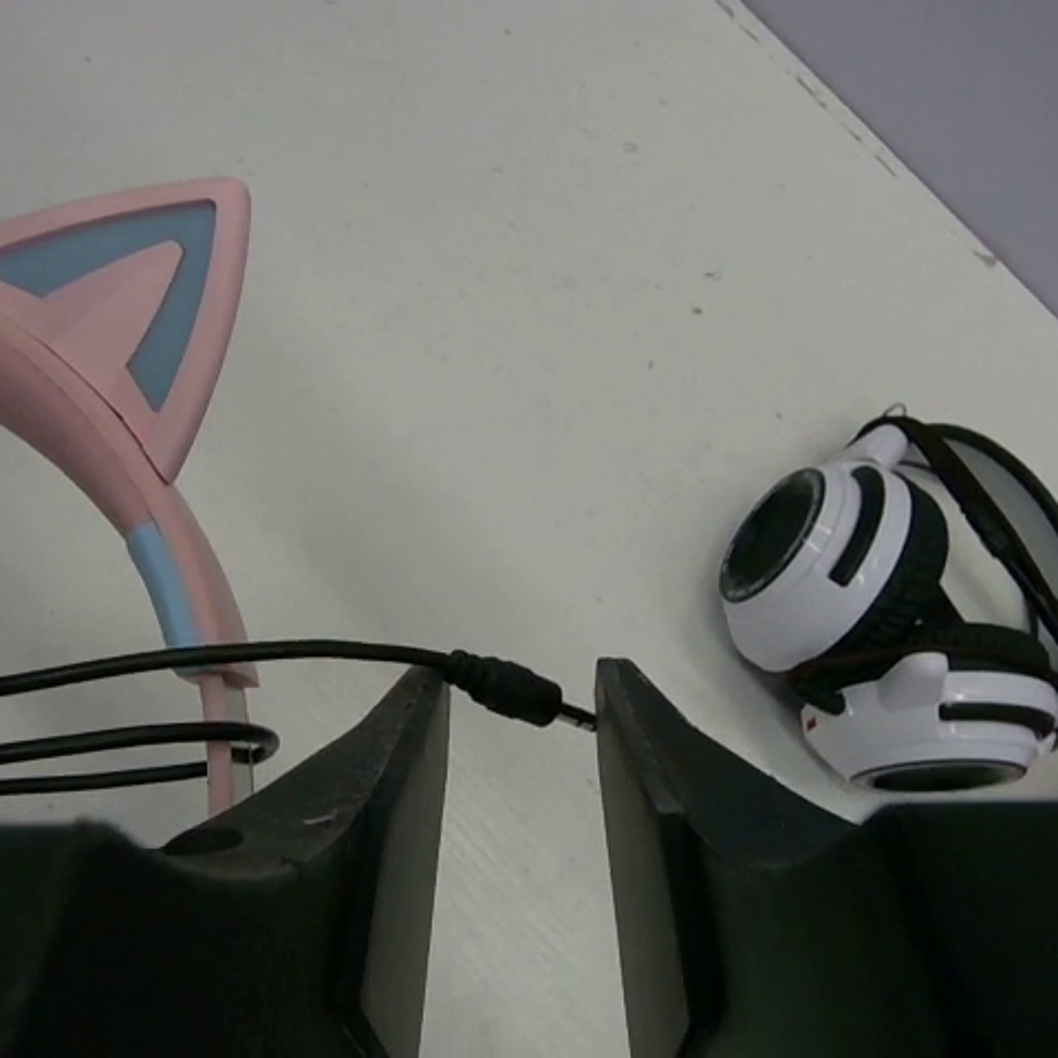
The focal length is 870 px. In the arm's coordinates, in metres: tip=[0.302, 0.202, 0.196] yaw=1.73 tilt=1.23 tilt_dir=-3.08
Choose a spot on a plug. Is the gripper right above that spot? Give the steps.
Plug: at (523, 697)
Where the gripper would land: (521, 671)
Error right in the image ≈ -0.001 m
Error up in the image ≈ -0.006 m
Image right, in the arm's axes = (cos(yaw), sin(yaw)) = (cos(1.73), sin(1.73)) = (-0.159, 0.987)
Image up, in the arm's axes = (-sin(yaw), cos(yaw)) = (-0.987, -0.159)
Move = error right × image right + error up × image up = -0.001 × (-0.159, 0.987) + (-0.006) × (-0.987, -0.159) = (0.006, 0.000) m
Target = tip + move = (0.302, 0.202) + (0.006, 0.000) = (0.308, 0.202) m
Length of the move = √(0.006² + 0.000²) = 0.006 m
Lined up (within 0.02 m)? 0.006 < 0.02, so yes
